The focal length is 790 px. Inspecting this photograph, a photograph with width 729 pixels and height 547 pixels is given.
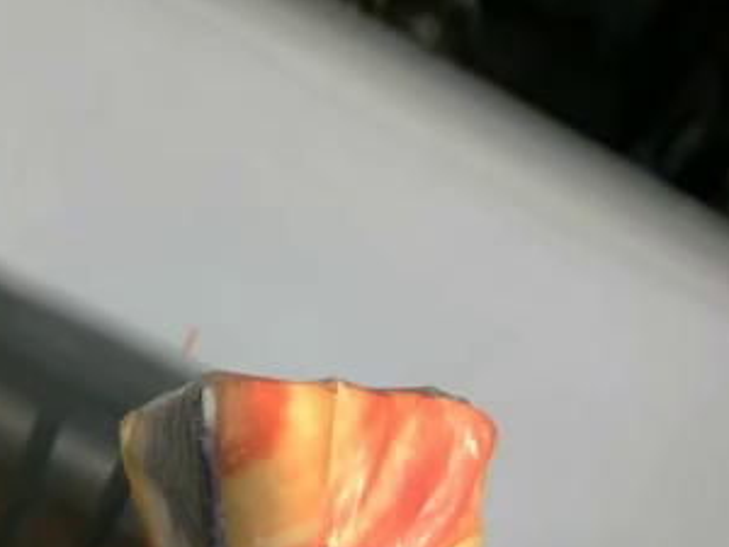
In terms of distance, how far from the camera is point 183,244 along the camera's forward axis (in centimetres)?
45.8

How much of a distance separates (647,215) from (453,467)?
367 millimetres

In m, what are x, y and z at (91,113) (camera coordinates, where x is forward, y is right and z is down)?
(0.427, -0.152, -0.089)

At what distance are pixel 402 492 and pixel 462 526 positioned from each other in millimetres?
11

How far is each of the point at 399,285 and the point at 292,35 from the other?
0.489 ft

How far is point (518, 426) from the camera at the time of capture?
0.49 m

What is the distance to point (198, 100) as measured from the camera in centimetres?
42.3

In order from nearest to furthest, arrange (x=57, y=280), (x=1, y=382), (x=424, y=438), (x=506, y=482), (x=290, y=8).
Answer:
(x=424, y=438)
(x=1, y=382)
(x=290, y=8)
(x=57, y=280)
(x=506, y=482)

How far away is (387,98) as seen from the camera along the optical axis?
422 millimetres

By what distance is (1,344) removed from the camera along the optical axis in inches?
10.55

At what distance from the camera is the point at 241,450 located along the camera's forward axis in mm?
88

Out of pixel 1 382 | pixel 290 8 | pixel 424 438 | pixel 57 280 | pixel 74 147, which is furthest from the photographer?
pixel 57 280

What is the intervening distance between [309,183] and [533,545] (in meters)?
0.28

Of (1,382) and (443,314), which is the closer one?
(1,382)

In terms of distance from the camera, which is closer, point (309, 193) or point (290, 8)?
point (290, 8)

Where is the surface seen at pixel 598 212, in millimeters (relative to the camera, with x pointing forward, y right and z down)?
(442, 121, -31)

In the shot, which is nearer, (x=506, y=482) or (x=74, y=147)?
(x=74, y=147)

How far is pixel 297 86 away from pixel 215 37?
0.05m

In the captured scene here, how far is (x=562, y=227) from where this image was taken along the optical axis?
0.44 meters

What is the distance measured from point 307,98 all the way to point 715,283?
240mm

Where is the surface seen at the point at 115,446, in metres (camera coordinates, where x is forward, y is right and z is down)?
(0.286, -0.094, 0.065)

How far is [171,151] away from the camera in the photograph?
0.43 meters

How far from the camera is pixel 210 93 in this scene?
421mm
